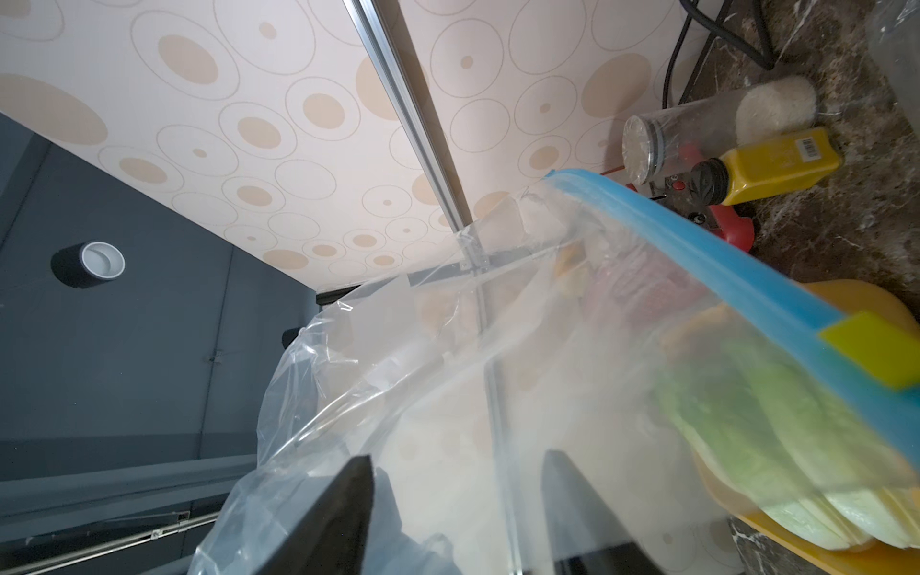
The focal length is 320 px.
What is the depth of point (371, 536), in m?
0.179
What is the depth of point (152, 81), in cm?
42.1
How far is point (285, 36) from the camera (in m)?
0.396
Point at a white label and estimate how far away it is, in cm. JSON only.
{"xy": [806, 144], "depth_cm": 29.6}
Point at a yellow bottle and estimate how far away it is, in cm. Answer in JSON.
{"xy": [774, 166], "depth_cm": 29.8}
